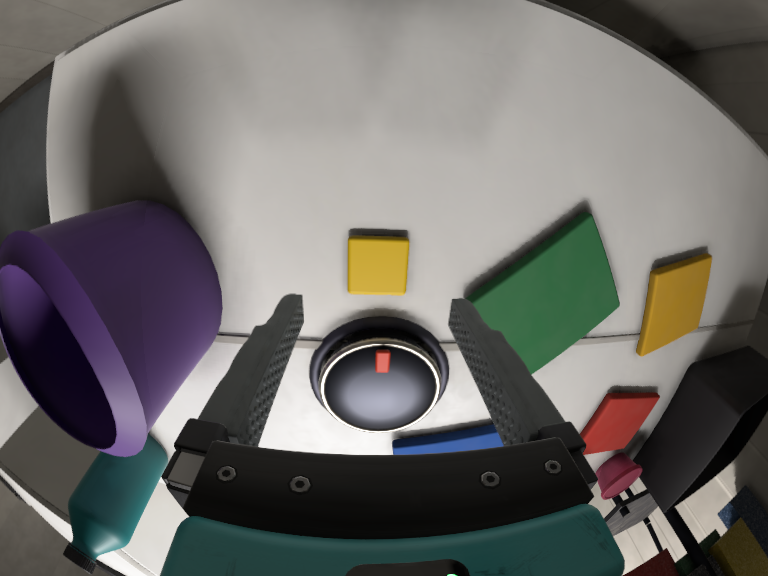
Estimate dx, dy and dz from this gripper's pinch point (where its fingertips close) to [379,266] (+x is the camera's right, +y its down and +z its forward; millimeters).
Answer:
(0, -30, 81)

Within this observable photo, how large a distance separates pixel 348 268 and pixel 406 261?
0.05 m

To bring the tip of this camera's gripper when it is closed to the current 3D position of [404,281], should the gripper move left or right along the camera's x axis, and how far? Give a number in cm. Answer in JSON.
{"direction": "right", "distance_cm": 2.1}

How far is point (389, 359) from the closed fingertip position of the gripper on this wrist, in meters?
0.10

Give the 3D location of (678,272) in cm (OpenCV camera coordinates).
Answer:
(36.4, -1.9, 25.9)

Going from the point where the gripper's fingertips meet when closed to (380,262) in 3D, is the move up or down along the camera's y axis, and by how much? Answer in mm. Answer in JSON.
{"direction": "up", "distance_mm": 33}

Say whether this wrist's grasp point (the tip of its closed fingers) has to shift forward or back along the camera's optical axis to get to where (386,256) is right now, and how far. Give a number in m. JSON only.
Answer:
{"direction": "forward", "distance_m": 0.078}

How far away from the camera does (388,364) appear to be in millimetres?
258

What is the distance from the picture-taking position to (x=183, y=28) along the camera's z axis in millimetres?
165

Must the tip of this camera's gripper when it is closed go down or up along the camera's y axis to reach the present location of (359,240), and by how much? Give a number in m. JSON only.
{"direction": "up", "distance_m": 0.050}

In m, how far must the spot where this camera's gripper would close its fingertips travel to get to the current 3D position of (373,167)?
0.12

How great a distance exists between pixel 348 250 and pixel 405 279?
5.2 centimetres

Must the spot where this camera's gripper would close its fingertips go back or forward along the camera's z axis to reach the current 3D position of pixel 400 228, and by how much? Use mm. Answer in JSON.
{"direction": "forward", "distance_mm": 79}

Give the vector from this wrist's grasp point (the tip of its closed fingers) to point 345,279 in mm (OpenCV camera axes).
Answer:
(-29, -19, 92)

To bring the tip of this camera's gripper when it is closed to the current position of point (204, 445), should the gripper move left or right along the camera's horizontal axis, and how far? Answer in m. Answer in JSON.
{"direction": "left", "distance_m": 0.041}

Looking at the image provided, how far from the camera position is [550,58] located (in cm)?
19.3

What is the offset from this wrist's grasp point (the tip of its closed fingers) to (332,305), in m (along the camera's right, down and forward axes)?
(-0.041, 0.003, 0.100)

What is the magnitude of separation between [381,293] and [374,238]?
4.7cm

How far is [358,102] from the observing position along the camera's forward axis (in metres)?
0.21

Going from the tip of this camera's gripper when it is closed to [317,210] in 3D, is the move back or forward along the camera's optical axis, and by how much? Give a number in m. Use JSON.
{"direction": "forward", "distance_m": 0.070}
